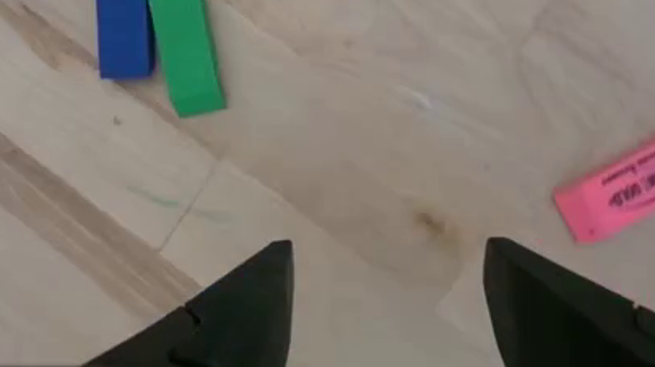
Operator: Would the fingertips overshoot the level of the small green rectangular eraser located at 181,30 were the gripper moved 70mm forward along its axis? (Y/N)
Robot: N
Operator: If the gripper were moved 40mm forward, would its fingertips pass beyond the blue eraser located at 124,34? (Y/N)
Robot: N
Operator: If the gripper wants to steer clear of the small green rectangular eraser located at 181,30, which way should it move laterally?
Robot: Right
